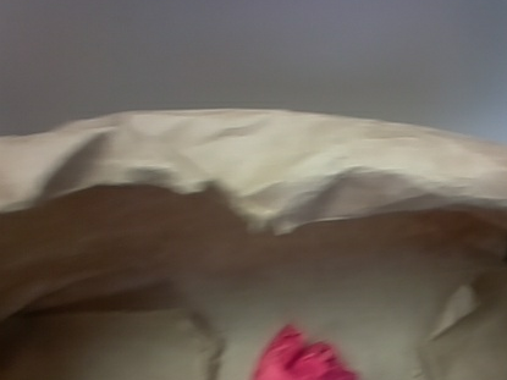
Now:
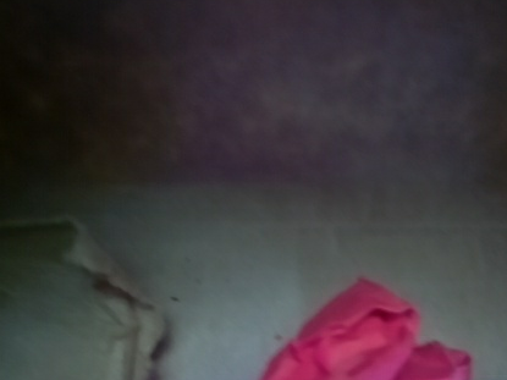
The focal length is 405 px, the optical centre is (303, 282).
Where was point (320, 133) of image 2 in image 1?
[284, 248]
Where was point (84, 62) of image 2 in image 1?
[176, 243]
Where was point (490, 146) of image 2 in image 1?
[380, 239]
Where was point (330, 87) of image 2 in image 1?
[282, 234]
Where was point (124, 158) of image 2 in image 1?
[196, 268]
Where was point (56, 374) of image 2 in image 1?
[178, 365]
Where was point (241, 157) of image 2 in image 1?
[249, 261]
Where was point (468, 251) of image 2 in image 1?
[374, 294]
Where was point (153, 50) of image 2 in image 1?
[202, 236]
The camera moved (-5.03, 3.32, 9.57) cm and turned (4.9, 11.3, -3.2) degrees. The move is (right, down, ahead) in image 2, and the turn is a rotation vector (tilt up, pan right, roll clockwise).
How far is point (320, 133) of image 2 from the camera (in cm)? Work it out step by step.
Same point in image 1: (284, 248)
Lens distortion: small
Corrected for the turn = (284, 248) rotated by (-4.9, -11.3, 3.2) degrees = (203, 279)
Parallax in y = 279 − 133 = 146 px
Pixels from centre = 279 − 282 = -3 px
Depth = (focal length × move down − pixels from centre × move ahead) / parallax = (405 × 3.32 − (-3) × 9.57) / 146 = (1344.6 − (-28.71)) / 146 = 1373.31 / 146 = 9.4 cm
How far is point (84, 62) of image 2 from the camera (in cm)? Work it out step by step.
Same point in image 1: (176, 243)
Lens distortion: too large to triangulate
Depth by eye ≈ 7.0 cm
